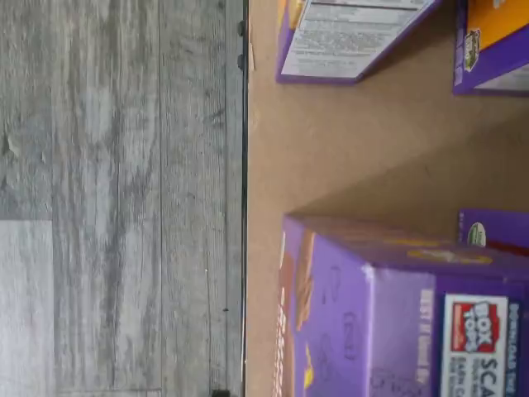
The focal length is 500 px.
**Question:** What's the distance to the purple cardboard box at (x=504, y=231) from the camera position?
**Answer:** 24.7 cm.

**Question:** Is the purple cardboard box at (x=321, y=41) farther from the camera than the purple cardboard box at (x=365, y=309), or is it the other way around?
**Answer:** The purple cardboard box at (x=321, y=41).

